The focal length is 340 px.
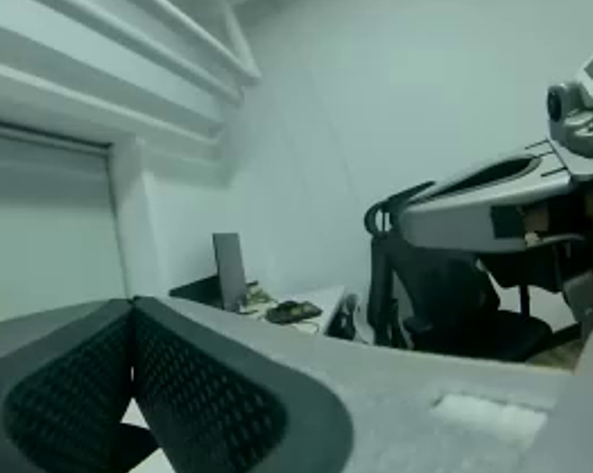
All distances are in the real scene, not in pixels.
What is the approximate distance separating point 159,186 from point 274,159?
38.91 inches

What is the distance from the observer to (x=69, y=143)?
128.4cm

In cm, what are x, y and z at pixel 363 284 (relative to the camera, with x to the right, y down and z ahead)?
(41.3, 29.5, 235.7)

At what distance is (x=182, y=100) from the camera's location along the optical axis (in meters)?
1.851

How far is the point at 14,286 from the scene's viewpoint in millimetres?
981

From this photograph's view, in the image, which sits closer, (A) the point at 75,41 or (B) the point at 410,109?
(A) the point at 75,41

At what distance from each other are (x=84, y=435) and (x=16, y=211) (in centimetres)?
134.9

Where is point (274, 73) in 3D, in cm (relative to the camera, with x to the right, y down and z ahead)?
(-9.2, -116.0, 238.1)

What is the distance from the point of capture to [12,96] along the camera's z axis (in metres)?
0.836

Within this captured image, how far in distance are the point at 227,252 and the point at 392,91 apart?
1458mm

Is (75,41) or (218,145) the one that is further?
(218,145)

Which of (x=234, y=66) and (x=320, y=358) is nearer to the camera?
(x=320, y=358)

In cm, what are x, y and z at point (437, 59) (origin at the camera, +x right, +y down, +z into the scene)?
(97.5, -102.6, 213.4)

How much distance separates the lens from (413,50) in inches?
85.09

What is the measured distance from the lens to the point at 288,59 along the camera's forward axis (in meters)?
2.353

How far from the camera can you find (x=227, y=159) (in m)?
2.497

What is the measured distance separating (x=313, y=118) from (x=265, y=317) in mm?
1339

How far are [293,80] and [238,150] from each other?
2.115ft

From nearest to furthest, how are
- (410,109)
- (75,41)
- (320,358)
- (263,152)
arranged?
(320,358)
(75,41)
(410,109)
(263,152)

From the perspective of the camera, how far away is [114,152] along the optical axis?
156.4 cm

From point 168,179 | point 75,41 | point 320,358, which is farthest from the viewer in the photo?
point 168,179

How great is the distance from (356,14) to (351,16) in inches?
1.41

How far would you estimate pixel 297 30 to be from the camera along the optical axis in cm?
231.9
